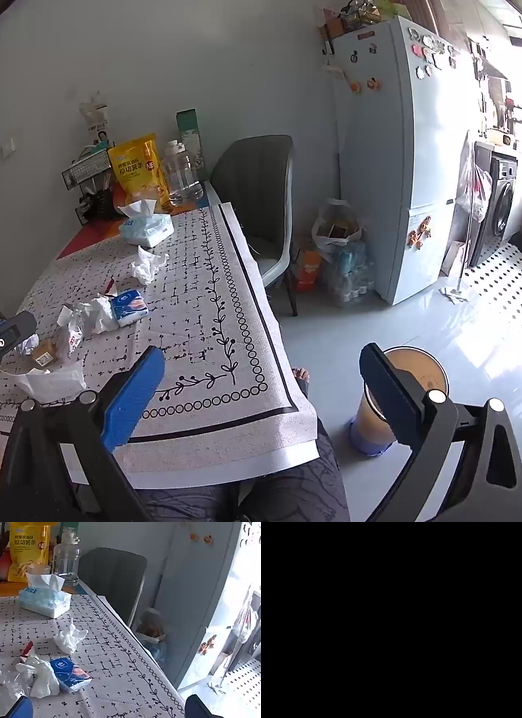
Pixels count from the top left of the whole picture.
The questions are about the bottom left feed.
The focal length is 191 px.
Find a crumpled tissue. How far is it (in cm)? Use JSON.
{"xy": [70, 640], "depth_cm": 39.3}
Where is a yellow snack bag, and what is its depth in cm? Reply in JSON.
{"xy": [29, 548], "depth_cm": 67.9}
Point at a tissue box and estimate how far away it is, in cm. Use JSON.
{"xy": [45, 597], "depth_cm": 50.2}
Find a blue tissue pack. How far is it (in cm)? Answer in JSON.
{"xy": [70, 675], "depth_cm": 31.5}
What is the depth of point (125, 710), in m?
0.302
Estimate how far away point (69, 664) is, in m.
0.341
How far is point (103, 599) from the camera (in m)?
0.711
